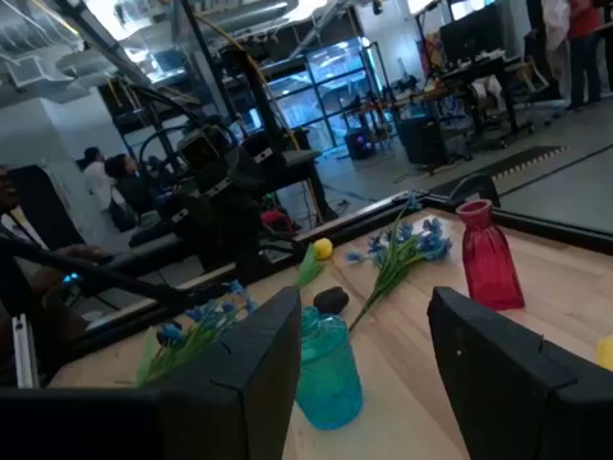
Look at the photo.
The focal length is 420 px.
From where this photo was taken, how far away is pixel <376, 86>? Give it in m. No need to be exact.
Looks like 5.16 m.

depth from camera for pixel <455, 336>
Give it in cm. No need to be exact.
That's 9 cm.

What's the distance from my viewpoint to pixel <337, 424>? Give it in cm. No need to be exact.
34 cm or so.

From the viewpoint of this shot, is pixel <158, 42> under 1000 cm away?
yes

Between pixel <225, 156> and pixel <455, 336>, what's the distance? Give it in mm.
They're about 537 mm apart.

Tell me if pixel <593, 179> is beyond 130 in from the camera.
no

